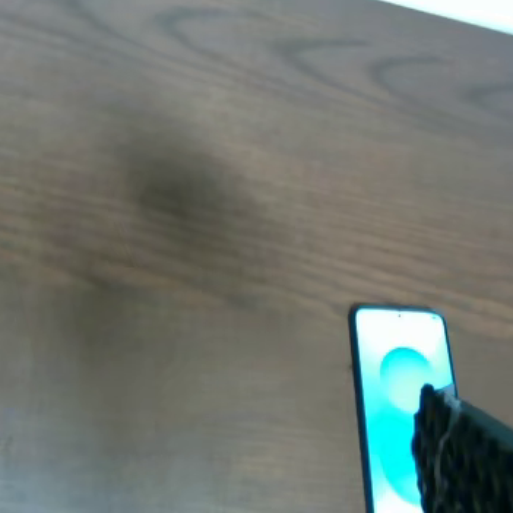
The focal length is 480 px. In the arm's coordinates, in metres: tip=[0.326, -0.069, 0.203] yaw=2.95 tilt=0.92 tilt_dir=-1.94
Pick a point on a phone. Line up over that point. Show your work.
Phone: at (401, 354)
Spot straight below the gripper: (120, 456)
Error right in the picture ~ 0.192 m
Error up in the picture ~ 0.070 m
Picture right, in the arm's axes = (cos(yaw), sin(yaw)) = (cos(2.95), sin(2.95)) = (-0.982, 0.190)
Picture up, in the arm's axes = (-sin(yaw), cos(yaw)) = (-0.190, -0.982)
Move = error right * picture right + error up * picture up = 0.192 * (-0.982, 0.190) + 0.070 * (-0.190, -0.982) = (-0.202, -0.032) m
Goal = tip + move = (0.326, -0.069) + (-0.202, -0.032) = (0.124, -0.101) m
Distance to move = sqrt((-0.202)**2 + (-0.032)**2) = 0.205 m
Lined up before the move (within 0.02 m)? 0.205 >= 0.02, so no
